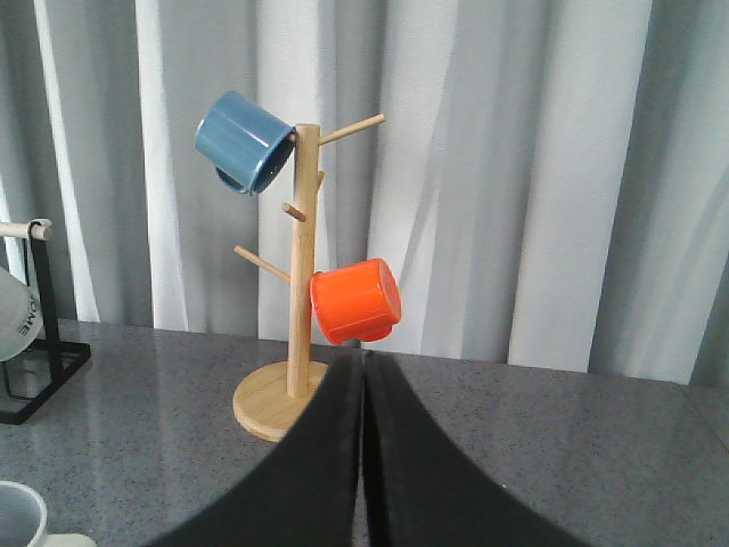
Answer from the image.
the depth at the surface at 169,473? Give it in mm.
491
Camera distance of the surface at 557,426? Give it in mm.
586
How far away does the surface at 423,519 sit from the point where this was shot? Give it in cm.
6.1
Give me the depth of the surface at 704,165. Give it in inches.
22.7
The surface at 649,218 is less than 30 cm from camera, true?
nope
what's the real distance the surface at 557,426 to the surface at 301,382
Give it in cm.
27.0
